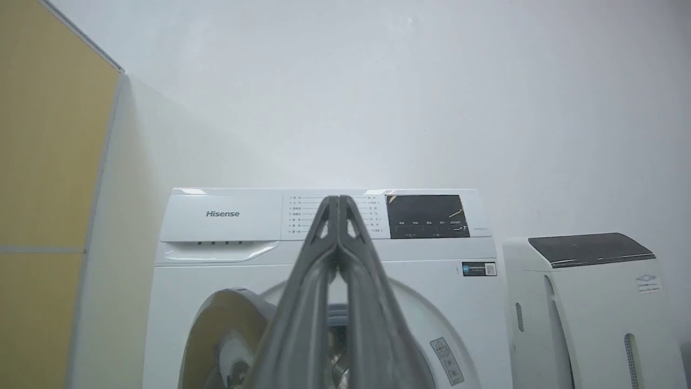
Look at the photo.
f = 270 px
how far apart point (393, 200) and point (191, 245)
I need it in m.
0.368m.
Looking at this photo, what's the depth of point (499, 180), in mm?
916mm.
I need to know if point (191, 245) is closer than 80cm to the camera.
Yes.
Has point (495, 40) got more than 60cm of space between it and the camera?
Yes.
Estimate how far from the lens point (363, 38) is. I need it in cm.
101.4cm.
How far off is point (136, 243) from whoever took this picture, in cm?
87.6cm.
